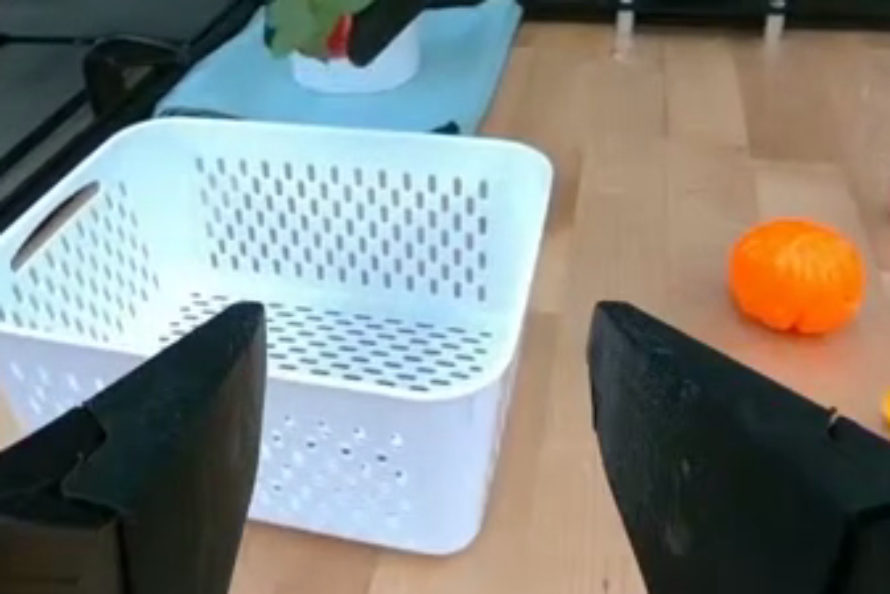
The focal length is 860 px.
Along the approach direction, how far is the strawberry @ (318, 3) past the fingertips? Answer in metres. 0.189
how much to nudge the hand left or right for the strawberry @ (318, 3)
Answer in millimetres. left: 24
